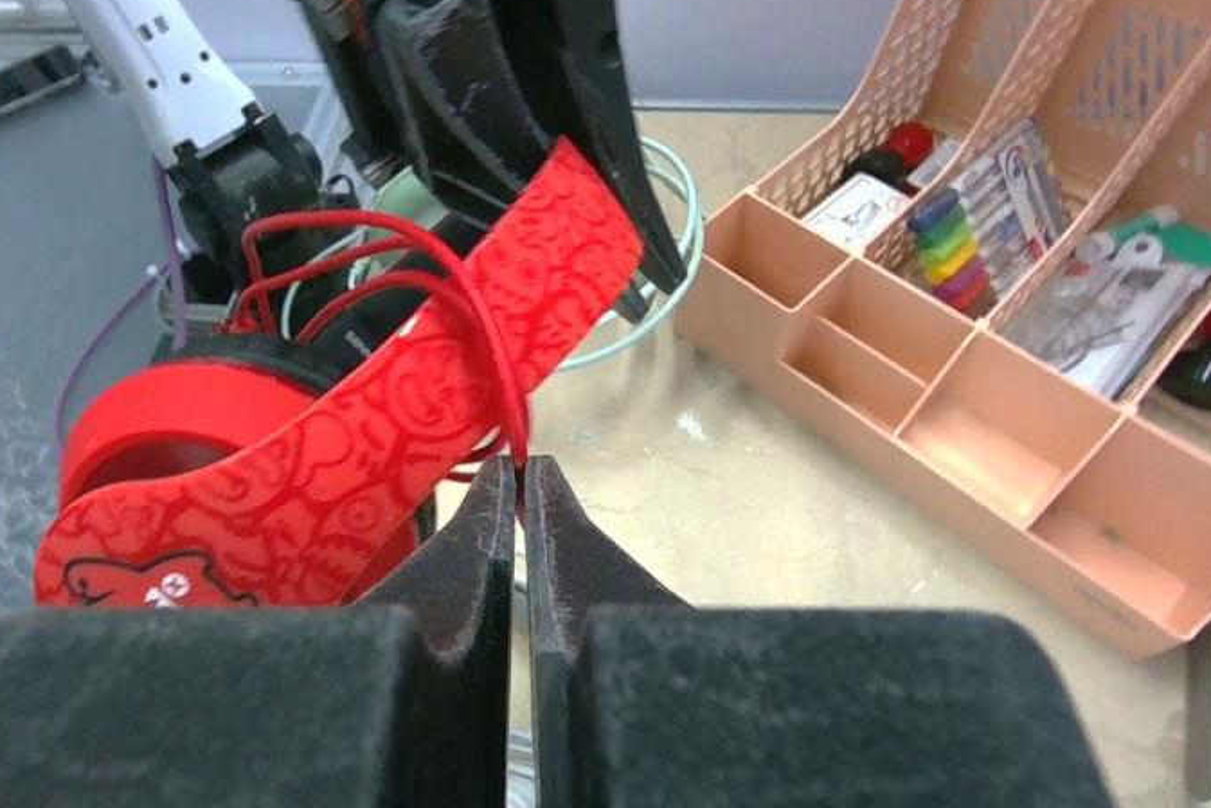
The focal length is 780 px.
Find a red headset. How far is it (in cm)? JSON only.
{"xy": [247, 479], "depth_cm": 14.5}
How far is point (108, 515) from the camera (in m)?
0.15
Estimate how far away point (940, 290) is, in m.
0.50
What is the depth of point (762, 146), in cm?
66.1
